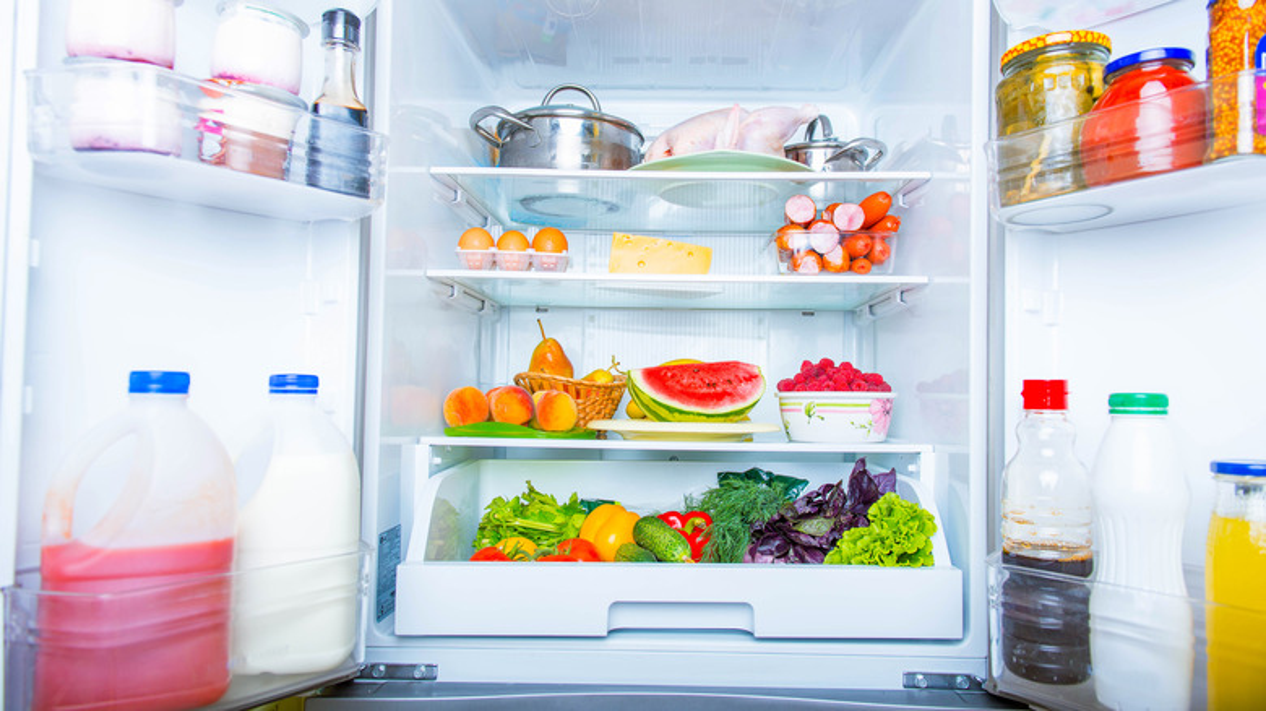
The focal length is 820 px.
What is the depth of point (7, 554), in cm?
64.2
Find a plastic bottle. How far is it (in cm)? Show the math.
Pixel: (1047, 542)
Endpoints: (1044, 380), (1047, 682)
Size in the image = √((1047 − 1044)² + (682 − 380)²) = 302 px
Physical size ≈ 29.3 cm
Depth = focal length × physical size / size in the image = 820 × 29.3 / 302 = 79.6 cm
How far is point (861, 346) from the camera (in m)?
1.33
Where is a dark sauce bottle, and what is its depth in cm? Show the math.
Pixel: (340, 112)
Endpoints: (340, 10), (340, 192)
Size in the image = 192 − 10 = 182 px
Physical size ≈ 17.9 cm
Depth = focal length × physical size / size in the image = 820 × 17.9 / 182 = 80.6 cm
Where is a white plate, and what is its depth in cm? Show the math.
Pixel: (684, 430)
Endpoints: (588, 426), (779, 430)
Size in the image = √((779 − 588)² + (430 − 426)²) = 191 px
Physical size ≈ 24.7 cm
Depth = focal length × physical size / size in the image = 820 × 24.7 / 191 = 106.0 cm
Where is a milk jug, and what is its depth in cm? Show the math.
Pixel: (296, 539)
Endpoints: (292, 672), (302, 377)
Size in the image = √((302 − 292)² + (672 − 377)²) = 295 px
Physical size ≈ 27.5 cm
Depth = focal length × physical size / size in the image = 820 × 27.5 / 295 = 76.4 cm
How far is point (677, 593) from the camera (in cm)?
90.6
